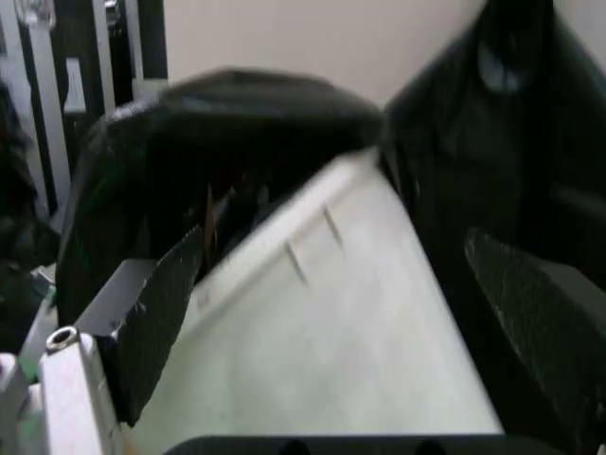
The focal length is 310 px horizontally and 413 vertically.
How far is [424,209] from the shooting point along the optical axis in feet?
1.178

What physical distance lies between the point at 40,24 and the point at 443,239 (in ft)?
3.320

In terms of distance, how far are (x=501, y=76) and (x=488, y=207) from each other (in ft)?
0.331

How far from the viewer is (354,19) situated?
0.400 metres

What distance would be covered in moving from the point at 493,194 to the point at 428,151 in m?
0.076

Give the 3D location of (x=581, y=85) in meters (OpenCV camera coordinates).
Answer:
(0.241, -0.091, 0.261)

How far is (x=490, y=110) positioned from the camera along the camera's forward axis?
31.7 centimetres

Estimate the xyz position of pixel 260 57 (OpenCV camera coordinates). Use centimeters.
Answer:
(-6.2, -20.5, 49.5)

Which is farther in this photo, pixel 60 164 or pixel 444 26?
pixel 60 164

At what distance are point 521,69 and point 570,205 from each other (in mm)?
107

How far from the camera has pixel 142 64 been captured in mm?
1159

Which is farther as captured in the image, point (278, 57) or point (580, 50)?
point (278, 57)

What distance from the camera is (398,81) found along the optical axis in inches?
14.98

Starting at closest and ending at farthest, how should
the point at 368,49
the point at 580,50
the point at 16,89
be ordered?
the point at 580,50 → the point at 368,49 → the point at 16,89

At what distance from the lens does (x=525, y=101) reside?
0.300 metres

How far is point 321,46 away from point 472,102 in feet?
0.686

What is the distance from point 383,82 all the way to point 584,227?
0.235 m

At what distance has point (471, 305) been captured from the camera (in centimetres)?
35.0

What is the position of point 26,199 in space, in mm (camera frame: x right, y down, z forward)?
(-705, -54, 786)

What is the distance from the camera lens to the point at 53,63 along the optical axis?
81.5 cm

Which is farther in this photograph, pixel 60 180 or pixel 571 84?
pixel 60 180

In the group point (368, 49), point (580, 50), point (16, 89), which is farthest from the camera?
point (16, 89)

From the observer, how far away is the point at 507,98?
308mm
